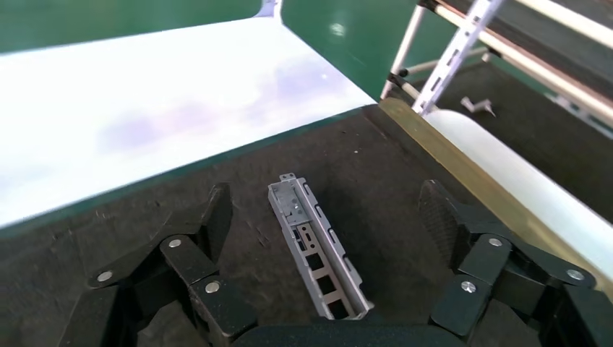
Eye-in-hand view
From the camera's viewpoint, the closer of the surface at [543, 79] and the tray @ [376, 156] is the tray @ [376, 156].
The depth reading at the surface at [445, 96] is 121.5cm.
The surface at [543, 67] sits 75.9cm from the camera.
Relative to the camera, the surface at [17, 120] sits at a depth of 37.7cm.
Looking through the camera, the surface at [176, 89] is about 48.6cm away.
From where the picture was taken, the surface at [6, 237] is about 22.7cm away.
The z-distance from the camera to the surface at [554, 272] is 9.5cm.
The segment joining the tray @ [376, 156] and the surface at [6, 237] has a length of 32.4cm.
